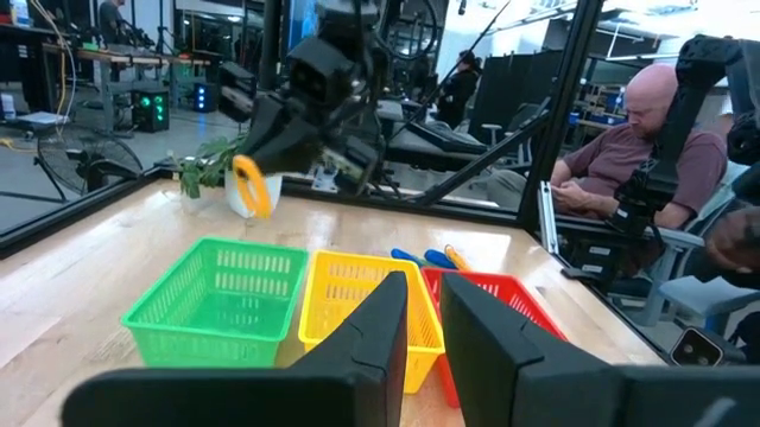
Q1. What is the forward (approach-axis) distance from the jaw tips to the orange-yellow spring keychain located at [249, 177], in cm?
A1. about 23.9 cm

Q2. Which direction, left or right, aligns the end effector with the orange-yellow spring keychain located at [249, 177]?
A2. left

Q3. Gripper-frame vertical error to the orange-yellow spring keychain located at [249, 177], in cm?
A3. 2.8 cm down

